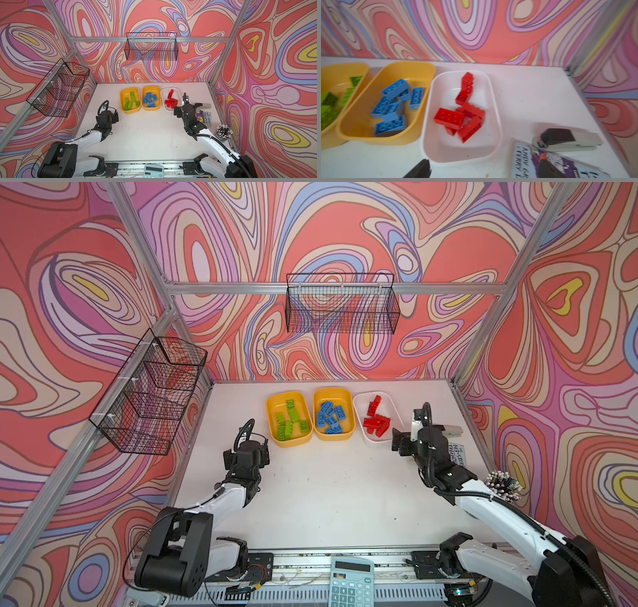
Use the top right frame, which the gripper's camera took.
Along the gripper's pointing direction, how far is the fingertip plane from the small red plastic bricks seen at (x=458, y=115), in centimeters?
16.9cm

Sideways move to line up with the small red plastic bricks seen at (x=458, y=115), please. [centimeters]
5.4cm to the left

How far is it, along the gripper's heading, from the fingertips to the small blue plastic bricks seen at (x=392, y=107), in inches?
8.3in

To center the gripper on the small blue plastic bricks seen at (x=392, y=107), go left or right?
left

